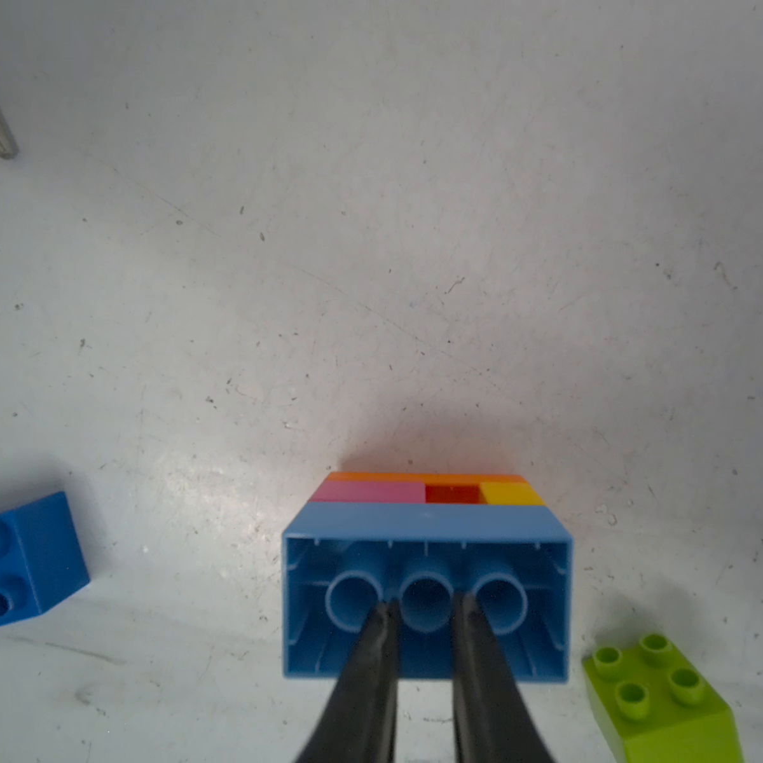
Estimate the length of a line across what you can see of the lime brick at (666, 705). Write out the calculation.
Real span ≈ 3.3 cm
Opposite edges: (603, 720), (718, 693)
Apparent span = √((718 − 603)² + (720 − 693)²) = 118 px
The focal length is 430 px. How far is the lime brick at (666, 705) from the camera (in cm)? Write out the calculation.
Depth = focal length × real span / apparent span = 430 × 3.3 / 118 = 12.0 cm
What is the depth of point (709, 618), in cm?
14.8
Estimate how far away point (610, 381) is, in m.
0.143
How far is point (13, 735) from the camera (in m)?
0.148
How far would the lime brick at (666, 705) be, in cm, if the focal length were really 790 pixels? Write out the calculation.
Depth = focal length × real span / apparent span = 790 × 3.3 / 118 = 22.1 cm
